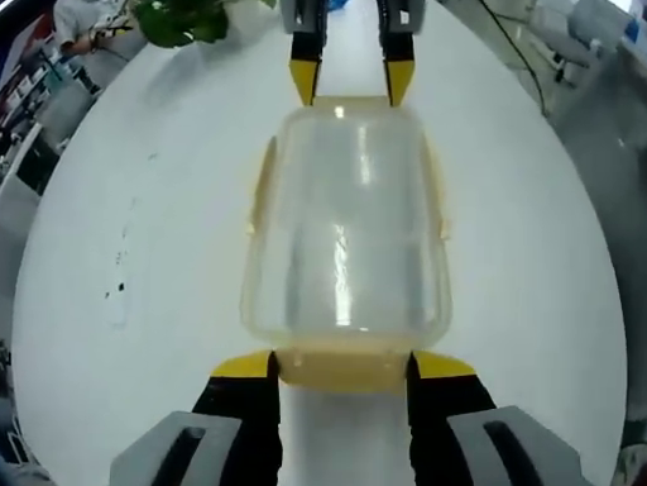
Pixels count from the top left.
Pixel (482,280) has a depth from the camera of 20.4 centimetres.
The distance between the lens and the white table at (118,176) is 35.4 centimetres.
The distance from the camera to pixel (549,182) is 22.4 centimetres.
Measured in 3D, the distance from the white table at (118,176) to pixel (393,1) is 47.2 centimetres.
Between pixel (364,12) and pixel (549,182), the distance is 57.5 centimetres.
